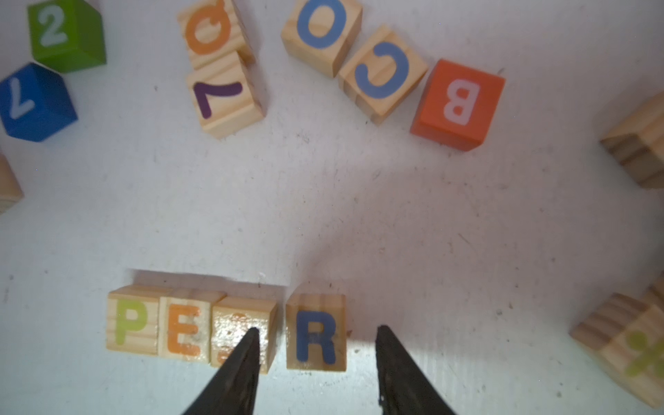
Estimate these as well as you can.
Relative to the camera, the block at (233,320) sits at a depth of 5 inches.
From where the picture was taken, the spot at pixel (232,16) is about 5 inches away.
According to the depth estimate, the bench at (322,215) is 5 inches from the camera.
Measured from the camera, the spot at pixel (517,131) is 5 inches away.
